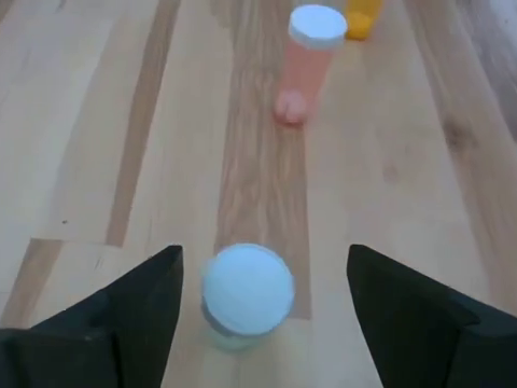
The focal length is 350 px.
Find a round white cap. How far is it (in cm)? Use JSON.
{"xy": [248, 280], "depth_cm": 9.8}
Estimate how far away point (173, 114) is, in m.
0.21
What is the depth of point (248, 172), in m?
0.19
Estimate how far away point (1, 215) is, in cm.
17.0
